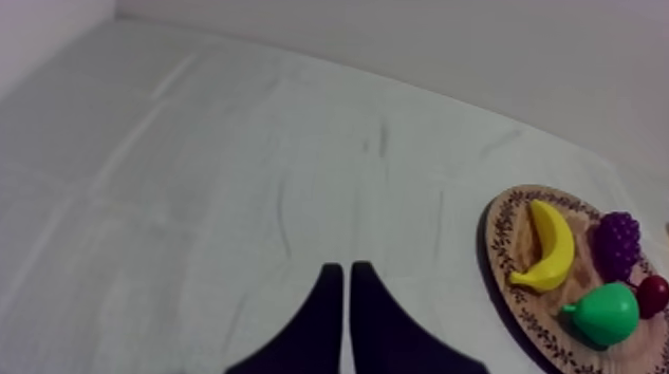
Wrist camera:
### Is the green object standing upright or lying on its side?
The green object is lying on its side.

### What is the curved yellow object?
It is a banana, which appears to be a toy.

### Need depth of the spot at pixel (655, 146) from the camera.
67.8 cm

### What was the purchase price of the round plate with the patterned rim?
The price of the plate cannot be determined from the photo.

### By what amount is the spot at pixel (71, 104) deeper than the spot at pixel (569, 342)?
9.7 cm

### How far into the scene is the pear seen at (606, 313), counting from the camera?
31.5 cm

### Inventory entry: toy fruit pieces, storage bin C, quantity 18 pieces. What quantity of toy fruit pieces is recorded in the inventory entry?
18 pieces

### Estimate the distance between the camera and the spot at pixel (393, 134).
53.9 cm

